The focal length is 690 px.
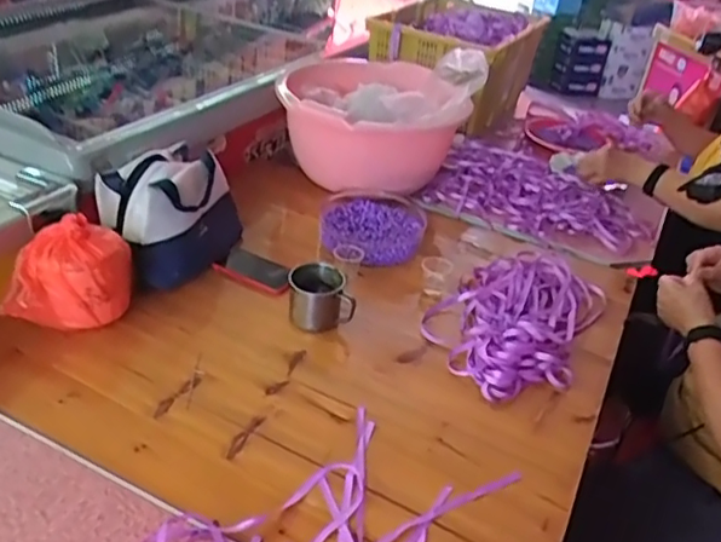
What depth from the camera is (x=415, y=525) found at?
2.507 feet

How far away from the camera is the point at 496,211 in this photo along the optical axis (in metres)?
1.425

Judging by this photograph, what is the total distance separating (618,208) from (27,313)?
3.676 ft

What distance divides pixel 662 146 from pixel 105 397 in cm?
158.6

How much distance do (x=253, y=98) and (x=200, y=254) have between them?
16.61 inches

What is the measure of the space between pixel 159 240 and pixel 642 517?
0.833 m

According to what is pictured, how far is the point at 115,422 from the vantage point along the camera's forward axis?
2.778 feet

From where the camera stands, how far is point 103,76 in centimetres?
173.6

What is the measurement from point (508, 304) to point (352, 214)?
1.176 feet

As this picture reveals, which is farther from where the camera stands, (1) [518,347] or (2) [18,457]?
(1) [518,347]

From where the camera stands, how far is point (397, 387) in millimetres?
948

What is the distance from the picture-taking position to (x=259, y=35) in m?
2.257

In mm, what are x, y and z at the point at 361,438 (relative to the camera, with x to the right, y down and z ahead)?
(1, 209, 860)

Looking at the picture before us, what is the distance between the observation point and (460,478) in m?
0.845

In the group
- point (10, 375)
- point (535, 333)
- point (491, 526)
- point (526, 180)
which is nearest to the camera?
point (491, 526)

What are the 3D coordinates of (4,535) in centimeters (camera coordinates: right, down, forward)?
(-36.7, 27.2, 70.9)

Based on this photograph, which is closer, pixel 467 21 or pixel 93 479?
pixel 93 479

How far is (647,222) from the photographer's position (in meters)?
1.414

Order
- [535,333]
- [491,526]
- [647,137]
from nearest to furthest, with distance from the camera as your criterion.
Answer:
[491,526], [535,333], [647,137]

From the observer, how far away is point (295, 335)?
101.4 cm

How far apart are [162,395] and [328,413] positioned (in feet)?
0.720

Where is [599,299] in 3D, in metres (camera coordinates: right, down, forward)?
(0.410, 0.049, 1.180)

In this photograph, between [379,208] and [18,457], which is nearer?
[18,457]
